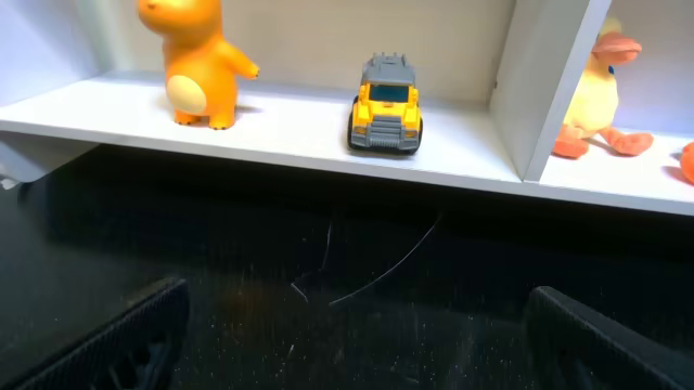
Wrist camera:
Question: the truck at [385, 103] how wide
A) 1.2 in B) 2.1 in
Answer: B) 2.1 in

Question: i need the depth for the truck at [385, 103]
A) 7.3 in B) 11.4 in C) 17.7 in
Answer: B) 11.4 in

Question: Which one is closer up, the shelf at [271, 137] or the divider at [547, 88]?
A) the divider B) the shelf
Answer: A) the divider

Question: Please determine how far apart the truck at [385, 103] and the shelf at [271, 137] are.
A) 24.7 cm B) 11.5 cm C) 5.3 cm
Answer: B) 11.5 cm

